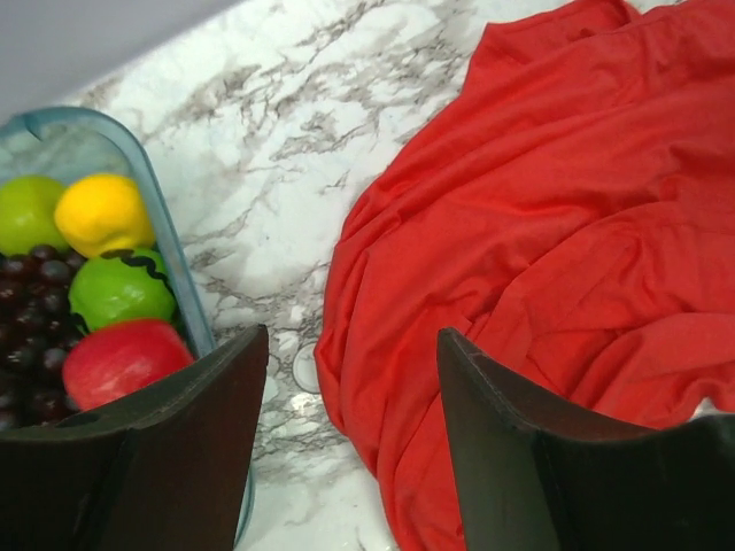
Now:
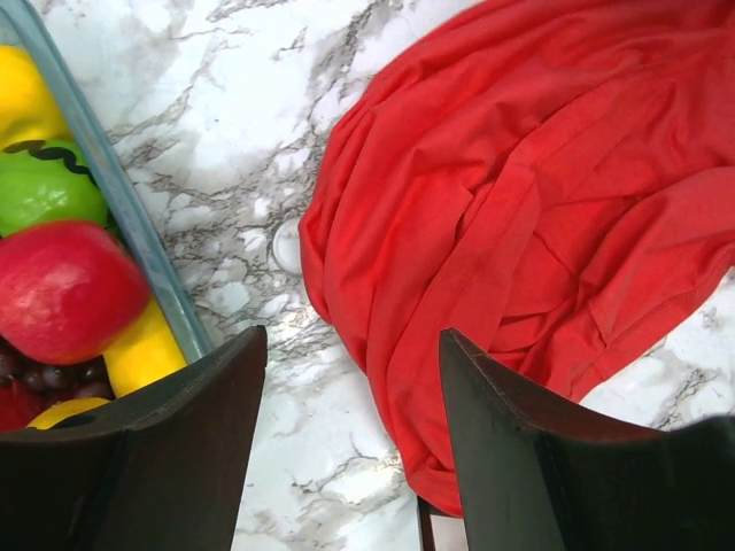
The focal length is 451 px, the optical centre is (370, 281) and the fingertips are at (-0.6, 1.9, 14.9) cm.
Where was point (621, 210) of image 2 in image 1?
[604, 343]
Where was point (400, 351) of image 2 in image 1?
[408, 456]
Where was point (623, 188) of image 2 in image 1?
[604, 323]
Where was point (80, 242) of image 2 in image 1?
[156, 340]
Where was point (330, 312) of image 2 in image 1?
[345, 425]
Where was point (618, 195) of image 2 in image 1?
[600, 329]
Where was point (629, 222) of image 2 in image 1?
[611, 353]
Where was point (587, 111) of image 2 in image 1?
[569, 255]
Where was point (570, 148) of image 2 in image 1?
[555, 286]
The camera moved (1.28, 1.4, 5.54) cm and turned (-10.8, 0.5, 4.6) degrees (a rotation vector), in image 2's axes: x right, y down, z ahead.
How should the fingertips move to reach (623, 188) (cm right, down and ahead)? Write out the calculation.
In image 1: (604, 323)
Lens distortion: small
Without the rotation = (604, 323) rotated by (10.8, -0.5, -4.6) degrees = (599, 219)
Shift in y = 219 - 188 = 31 px
Pixels from centre = 219 - 281 = -62 px
Depth = (focal length * move down - pixels from centre * move ahead) / shift = (451 * 1.4 - (-62) * 5.54) / 31 = (631.4 - (-343.48)) / 31 = 974.88 / 31 = 31.4 cm
Right of the camera ~ 17.8 cm
Down from the camera ~ -6.5 cm
Offset = (right, down, depth) - fingertips = (17.8, -6.5, 31.4) - (-0.6, 1.9, 14.9) = (18.4, -8.4, 16.5) cm
Between the fingers? no
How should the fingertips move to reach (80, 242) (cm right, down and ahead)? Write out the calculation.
In image 1: (156, 340)
Lens distortion: small
Without the rotation = (156, 340) rotated by (10.8, -0.5, -4.6) degrees = (155, 272)
Shift in x = 155 - 80 = 75 px
Pixels from centre = 155 - 370 = -215 px
Depth = (focal length * move right - pixels from centre * move ahead) / shift = (451 * 1.28 - (-215) * 5.54) / 75 = (577.28 - (-1191.1)) / 75 = 1768.38 / 75 = 23.6 cm
Right of the camera = (x - centre x) * depth / focal length = (80 - 370) * 23.6 / 451 = -15.2 cm
Down from the camera = (y - centre y) * depth / focal length = (242 - 281) * 23.6 / 451 = -2.0 cm
Offset = (right, down, depth) - fingertips = (-15.2, -2.0, 23.6) - (-0.6, 1.9, 14.9) = (-14.6, -3.9, 8.7) cm
Between the fingers? no
